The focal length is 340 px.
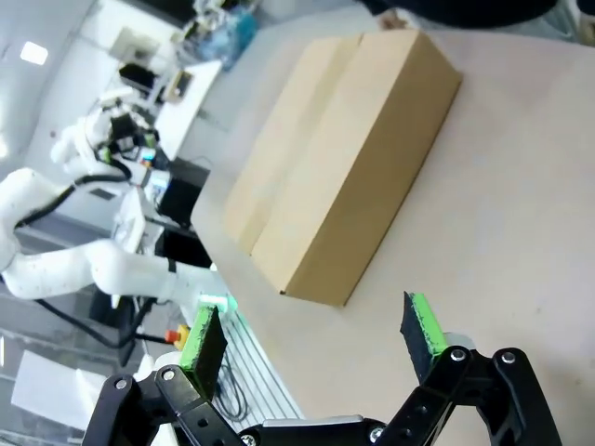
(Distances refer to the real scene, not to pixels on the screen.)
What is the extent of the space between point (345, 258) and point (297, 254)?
2.51 inches

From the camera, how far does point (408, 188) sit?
16.11 inches

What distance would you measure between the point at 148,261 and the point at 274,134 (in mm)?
494

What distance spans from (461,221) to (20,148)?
5.478 m

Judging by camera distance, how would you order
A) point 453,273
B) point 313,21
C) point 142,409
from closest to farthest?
point 142,409 < point 453,273 < point 313,21

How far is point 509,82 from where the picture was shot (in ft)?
1.089

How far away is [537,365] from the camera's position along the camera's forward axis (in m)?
0.232

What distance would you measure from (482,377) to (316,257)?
0.955 ft

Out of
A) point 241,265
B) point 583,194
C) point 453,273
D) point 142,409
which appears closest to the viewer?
point 142,409

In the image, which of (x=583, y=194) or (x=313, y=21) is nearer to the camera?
(x=583, y=194)

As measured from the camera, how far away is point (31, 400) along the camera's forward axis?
2.499 feet

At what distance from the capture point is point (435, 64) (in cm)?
35.4

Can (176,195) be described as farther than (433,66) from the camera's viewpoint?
Yes

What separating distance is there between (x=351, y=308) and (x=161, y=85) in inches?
180.60

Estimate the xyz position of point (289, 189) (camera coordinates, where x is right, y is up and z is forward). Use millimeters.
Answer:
(-11, 52, 427)

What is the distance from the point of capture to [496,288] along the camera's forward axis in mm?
290

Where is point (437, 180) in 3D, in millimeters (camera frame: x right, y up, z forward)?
(169, 60, 383)

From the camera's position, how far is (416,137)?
0.383 m

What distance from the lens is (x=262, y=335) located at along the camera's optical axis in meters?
0.547

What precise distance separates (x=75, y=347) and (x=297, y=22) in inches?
162.55

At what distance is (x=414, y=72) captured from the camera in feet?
1.128

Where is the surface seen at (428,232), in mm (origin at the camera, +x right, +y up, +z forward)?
(152, -3, 375)

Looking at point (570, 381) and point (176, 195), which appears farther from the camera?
point (176, 195)
